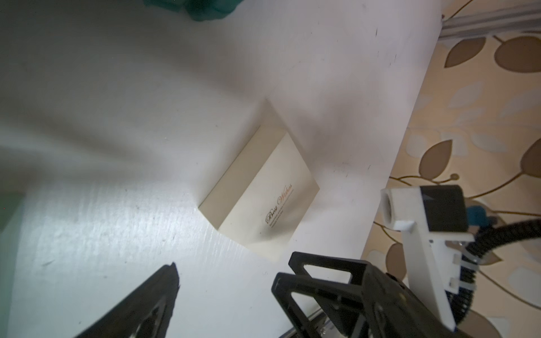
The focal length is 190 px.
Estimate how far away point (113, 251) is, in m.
0.127
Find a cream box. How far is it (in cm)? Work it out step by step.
Location: (256, 204)
Edge pixels: (233, 240), (298, 152)
Size in pixels = sqrt((298 - 233)^2 + (240 - 152)^2) = 109 px
Physical size ≈ 9.7 cm
Depth = focal length * physical size / size in pixels = 190 * 9.7 / 109 = 16.9 cm
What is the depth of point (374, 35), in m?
0.274
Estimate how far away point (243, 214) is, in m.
0.157
